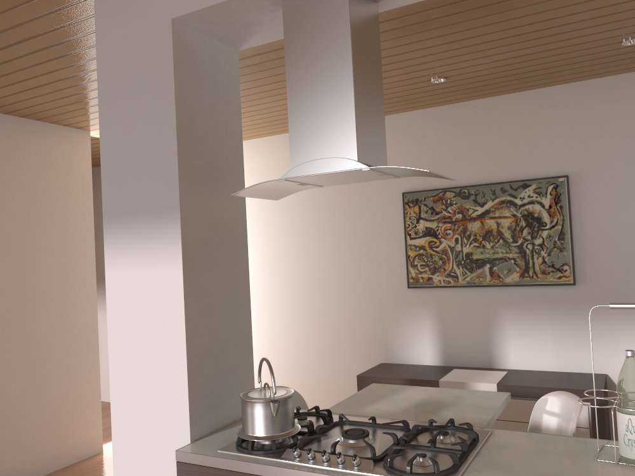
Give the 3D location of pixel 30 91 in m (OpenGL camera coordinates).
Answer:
(-1.85, 0.95, -3.64)

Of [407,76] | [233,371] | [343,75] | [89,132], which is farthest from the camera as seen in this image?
[89,132]

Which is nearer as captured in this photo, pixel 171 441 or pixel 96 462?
pixel 171 441

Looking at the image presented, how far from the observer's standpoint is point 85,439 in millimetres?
4573

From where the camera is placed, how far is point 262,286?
540 cm

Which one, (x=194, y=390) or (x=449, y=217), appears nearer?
(x=194, y=390)

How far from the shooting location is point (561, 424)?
2.55 m

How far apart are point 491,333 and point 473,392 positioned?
55.1 inches

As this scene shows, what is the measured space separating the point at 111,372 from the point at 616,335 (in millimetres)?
3396

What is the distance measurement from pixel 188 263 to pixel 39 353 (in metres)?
2.87

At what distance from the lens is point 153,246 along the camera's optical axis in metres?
2.08

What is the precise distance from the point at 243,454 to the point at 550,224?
3.13 m

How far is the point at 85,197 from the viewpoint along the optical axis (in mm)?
4710

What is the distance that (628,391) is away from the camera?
1572 millimetres

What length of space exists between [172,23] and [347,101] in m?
0.76

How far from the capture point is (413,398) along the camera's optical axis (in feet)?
9.78

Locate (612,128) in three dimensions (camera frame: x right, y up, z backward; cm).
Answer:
(208, 77, -395)

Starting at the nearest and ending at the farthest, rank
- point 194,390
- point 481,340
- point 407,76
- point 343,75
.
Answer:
point 343,75, point 194,390, point 407,76, point 481,340

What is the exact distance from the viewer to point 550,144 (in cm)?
415

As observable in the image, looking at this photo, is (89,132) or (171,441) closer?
(171,441)

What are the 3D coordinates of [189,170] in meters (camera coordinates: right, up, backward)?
(-0.47, 0.25, -2.08)

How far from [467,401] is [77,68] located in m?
2.85

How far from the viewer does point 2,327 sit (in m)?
4.03
